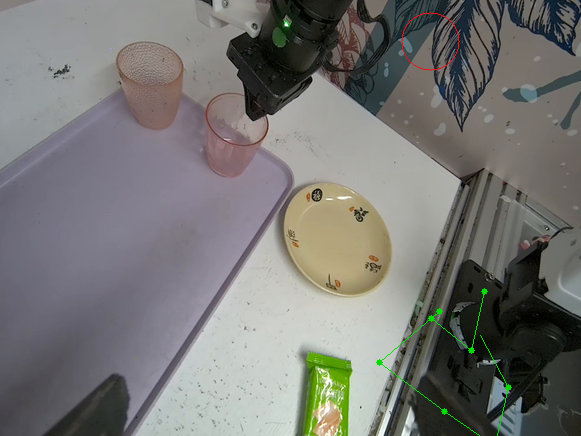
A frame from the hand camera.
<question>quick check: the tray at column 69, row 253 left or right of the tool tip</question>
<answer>left</answer>
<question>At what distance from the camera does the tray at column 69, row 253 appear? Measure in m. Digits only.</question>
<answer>0.309</answer>
